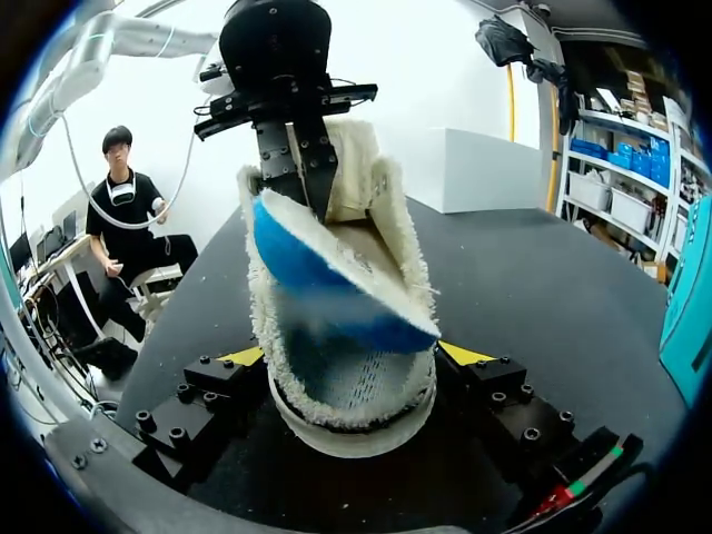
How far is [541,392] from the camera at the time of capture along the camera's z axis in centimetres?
8.6

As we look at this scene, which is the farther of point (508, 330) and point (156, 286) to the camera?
point (156, 286)

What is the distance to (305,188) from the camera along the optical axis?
5.25 inches

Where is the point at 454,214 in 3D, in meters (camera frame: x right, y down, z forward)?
(0.159, -0.083, 0.360)

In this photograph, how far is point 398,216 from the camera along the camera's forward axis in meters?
0.110

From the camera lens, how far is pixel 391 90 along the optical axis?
1.126m

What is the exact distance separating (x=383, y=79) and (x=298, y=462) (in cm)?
157.3

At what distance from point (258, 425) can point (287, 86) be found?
0.202m

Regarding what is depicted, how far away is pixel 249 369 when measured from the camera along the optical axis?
0.261ft

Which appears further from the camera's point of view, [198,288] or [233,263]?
[233,263]

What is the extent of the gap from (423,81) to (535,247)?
138.0cm

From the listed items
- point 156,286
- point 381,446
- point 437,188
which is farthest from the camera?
point 156,286

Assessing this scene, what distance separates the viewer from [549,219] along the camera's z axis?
353 mm

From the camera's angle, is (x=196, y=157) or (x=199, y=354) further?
(x=196, y=157)

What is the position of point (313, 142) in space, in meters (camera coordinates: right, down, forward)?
(-0.028, -0.075, 0.130)

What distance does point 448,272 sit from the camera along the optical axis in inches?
8.08

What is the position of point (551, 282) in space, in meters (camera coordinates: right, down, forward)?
(0.193, 0.018, 0.176)

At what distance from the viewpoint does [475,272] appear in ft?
0.661

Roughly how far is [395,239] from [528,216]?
1.342 ft

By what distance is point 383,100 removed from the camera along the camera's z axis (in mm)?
1168

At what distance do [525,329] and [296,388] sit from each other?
0.497 feet

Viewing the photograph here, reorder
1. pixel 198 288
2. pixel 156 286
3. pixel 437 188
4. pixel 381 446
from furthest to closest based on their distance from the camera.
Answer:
pixel 156 286 → pixel 437 188 → pixel 198 288 → pixel 381 446

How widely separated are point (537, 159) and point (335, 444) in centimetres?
57.4
